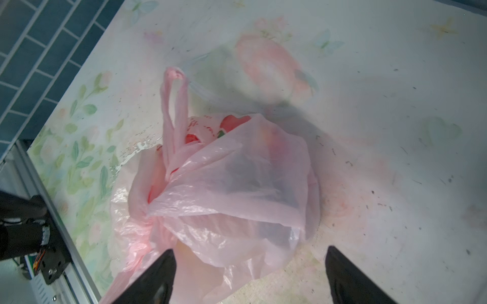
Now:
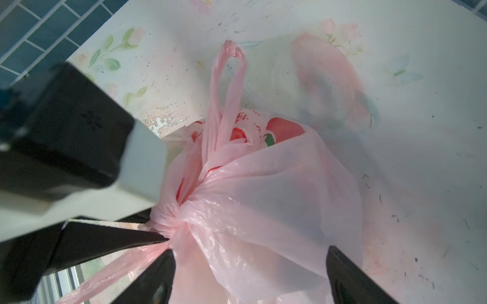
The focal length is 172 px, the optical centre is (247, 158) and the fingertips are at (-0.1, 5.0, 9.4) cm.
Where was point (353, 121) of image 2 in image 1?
[298, 95]
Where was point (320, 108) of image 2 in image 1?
[270, 92]
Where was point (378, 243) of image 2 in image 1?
[340, 189]
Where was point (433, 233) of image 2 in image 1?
[381, 166]
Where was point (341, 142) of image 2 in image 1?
[292, 115]
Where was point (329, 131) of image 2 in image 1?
[280, 109]
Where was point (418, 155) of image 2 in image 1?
[355, 106]
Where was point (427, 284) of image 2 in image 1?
[386, 209]
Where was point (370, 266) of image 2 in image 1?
[338, 210]
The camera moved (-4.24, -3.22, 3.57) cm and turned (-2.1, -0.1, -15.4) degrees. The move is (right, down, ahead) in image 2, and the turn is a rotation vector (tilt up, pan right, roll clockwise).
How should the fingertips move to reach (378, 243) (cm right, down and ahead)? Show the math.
In image 1: (340, 189)
Lens distortion: small
Corrected for the turn = (340, 189) rotated by (2.1, 0.1, 15.4) degrees = (329, 206)
Disparity in x = 329 - 378 = -49 px
Pixels from centre = 329 - 247 = 82 px
Depth = (focal length · move right - pixels from centre · move ahead) / disparity = (172 · (-4.24) - 82 · 3.57) / (-49) = (-729.28 - 292.74) / (-49) = -1022.02 / (-49) = 20.9 cm
Right of the camera ≈ 16.0 cm
Down from the camera ≈ 9.7 cm
Offset = (right, down, depth) - fingertips = (16.0, 9.7, 20.9) - (-0.1, 5.0, 9.4) = (16.1, 4.7, 11.5) cm
Between the fingers? no
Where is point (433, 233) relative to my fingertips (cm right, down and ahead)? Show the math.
In image 1: (381, 166)
Lens distortion: small
Corrected for the turn = (381, 166) rotated by (2.1, 0.1, 15.4) degrees = (375, 195)
Disparity in x = 375 - 433 = -58 px
Pixels from centre = 375 - 247 = 128 px
Depth = (focal length · move right - pixels from centre · move ahead) / disparity = (172 · (-4.24) - 128 · 3.57) / (-58) = (-729.28 - 456.96) / (-58) = -1186.24 / (-58) = 20.5 cm
Right of the camera ≈ 22.4 cm
Down from the camera ≈ 8.4 cm
Offset = (right, down, depth) - fingertips = (22.4, 8.4, 20.5) - (-0.1, 5.0, 9.4) = (22.5, 3.4, 11.1) cm
Between the fingers? no
